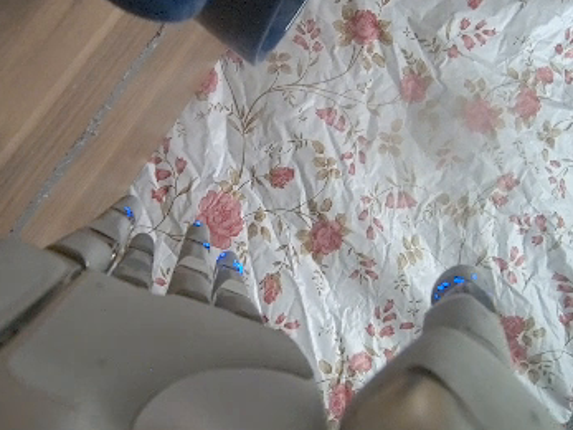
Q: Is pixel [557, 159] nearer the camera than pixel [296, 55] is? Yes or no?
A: No.
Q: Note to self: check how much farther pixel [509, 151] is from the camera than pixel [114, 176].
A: 23.2 cm.
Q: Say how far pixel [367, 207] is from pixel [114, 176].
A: 38.7 cm.
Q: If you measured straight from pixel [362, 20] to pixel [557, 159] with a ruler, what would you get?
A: 40.5 cm.
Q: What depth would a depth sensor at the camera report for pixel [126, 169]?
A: 45.7 cm.
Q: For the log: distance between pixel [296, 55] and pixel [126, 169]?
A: 32.2 cm.
